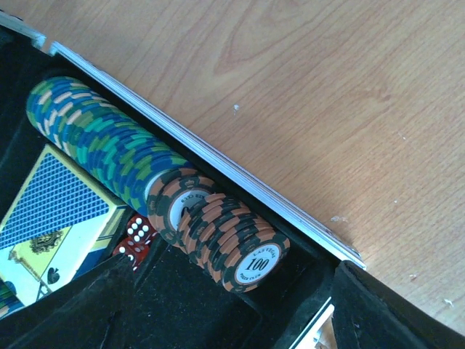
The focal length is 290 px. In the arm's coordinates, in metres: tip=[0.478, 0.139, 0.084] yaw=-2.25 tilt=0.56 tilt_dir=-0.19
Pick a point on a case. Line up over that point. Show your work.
Case: pixel (170, 305)
Where the gripper would land: (259, 243)
Offset right in the image ≈ -0.062 m
Offset up in the image ≈ -0.049 m
Image right, in the arm's axes = (cos(yaw), sin(yaw)) = (cos(-2.25), sin(-2.25)) = (-0.628, -0.778)
Image up, in the arm's axes = (-sin(yaw), cos(yaw)) = (0.778, -0.628)
Move = offset right × image right + offset up × image up = -0.062 × (-0.628, -0.778) + (-0.049) × (0.778, -0.628) = (0.001, 0.079) m
Goal = tip + move = (0.478, 0.139) + (0.001, 0.079) = (0.479, 0.218) m
Length of the move = √(0.001² + 0.079²) = 0.079 m
Lined up before the move (within 0.02 m)? 0.079 ≥ 0.02, so no
